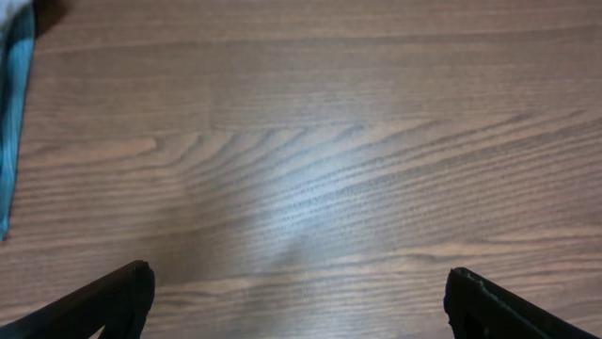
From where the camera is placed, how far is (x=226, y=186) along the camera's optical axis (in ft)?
0.859

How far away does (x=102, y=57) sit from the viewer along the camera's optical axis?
10.44 inches

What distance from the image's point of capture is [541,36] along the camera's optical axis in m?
0.341

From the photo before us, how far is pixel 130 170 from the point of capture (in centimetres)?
25.3

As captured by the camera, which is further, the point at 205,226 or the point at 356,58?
the point at 356,58

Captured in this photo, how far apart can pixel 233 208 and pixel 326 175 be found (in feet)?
0.284

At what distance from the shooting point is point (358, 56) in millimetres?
302

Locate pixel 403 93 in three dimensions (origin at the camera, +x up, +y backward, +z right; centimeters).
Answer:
(7.6, -30.3, 10.1)

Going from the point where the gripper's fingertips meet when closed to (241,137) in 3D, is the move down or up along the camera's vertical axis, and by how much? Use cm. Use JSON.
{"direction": "up", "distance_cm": 6.2}

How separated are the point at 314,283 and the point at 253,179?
10.3 centimetres

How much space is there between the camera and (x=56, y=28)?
0.865ft

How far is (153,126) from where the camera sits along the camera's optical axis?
26.2 centimetres

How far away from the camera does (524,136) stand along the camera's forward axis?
0.315 meters

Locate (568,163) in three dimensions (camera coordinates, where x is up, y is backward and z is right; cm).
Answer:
(0.7, -31.7, 28.0)

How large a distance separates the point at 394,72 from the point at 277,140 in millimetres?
138

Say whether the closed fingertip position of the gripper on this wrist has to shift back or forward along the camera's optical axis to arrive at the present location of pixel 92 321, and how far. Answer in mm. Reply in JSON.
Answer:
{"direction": "back", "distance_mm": 27}

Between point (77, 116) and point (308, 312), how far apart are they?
25.3 cm

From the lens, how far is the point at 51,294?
0.229 m

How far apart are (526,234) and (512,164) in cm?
7.0

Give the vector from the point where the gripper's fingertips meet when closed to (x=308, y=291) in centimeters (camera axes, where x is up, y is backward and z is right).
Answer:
(-6.8, -16.2, 0.7)

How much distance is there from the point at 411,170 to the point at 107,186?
0.874 ft

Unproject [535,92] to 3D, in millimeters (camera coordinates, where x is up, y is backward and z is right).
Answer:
(84, -326, 252)

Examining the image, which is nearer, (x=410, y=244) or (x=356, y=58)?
(x=410, y=244)

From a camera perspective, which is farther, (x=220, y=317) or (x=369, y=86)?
(x=369, y=86)

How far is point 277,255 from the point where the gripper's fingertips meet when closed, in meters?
0.169
